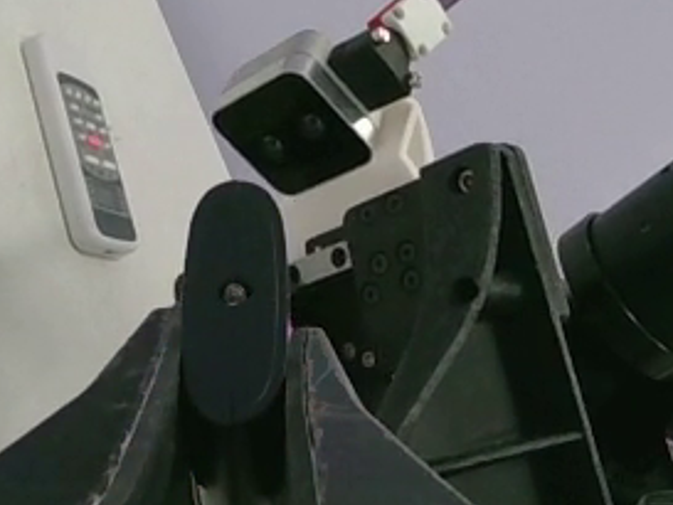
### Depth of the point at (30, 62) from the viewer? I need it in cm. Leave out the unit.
54.4

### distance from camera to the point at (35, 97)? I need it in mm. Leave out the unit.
540

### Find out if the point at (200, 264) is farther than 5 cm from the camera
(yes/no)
Yes

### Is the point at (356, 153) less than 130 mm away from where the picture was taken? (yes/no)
No

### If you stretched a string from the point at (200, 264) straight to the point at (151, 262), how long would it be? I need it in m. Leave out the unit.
0.491

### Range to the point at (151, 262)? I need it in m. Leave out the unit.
0.609

